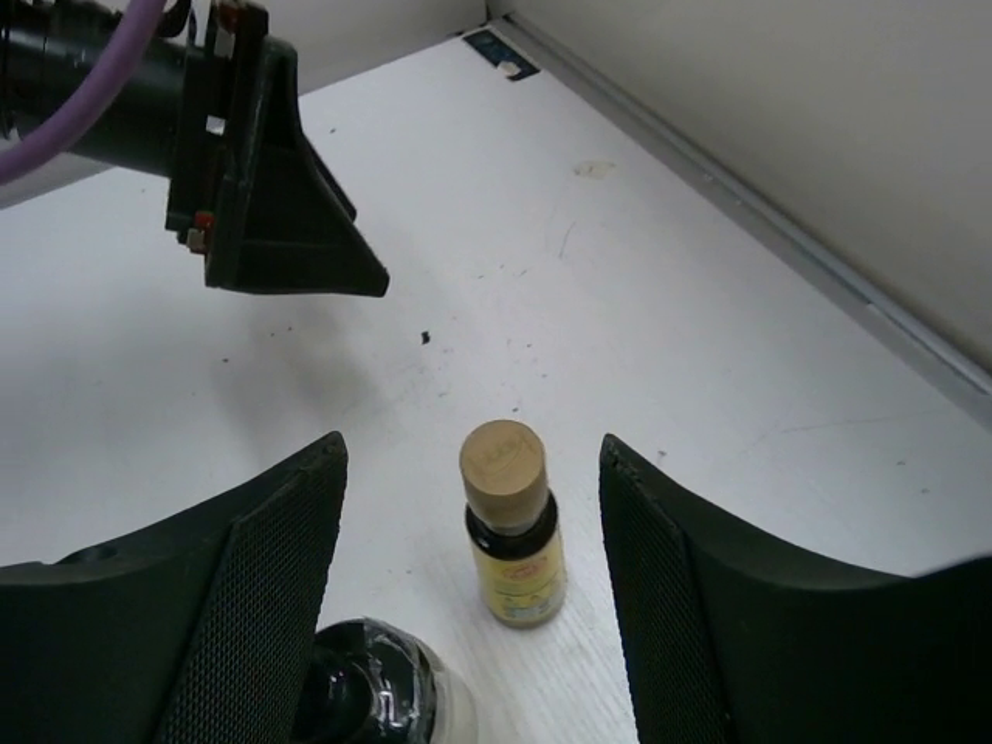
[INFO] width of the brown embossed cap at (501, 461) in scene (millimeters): 26
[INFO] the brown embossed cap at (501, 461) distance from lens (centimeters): 20
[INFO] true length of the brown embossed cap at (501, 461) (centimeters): 4
